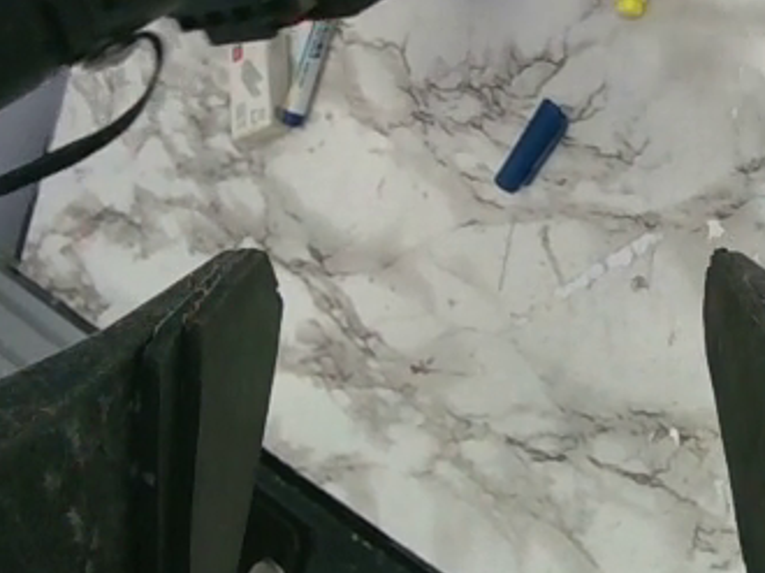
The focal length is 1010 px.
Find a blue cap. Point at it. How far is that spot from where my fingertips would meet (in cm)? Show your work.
Where the fingertips would meet: at (487, 276), depth ≈ 14.9 cm
Blue cap: at (541, 140), depth ≈ 41.6 cm
Ahead = object depth − fingertip depth = 41.6 − 14.9 = 26.7 cm
Right of the fingertips ≈ 1.3 cm
Down from the fingertips ≈ -2.2 cm
Total distance = √(ahead² + right² + down²) = √(26.7² + 1.3² + (-2.2)²) = 26.8 cm
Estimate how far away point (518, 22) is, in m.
0.44
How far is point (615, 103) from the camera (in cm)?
40.7
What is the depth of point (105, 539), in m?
0.09
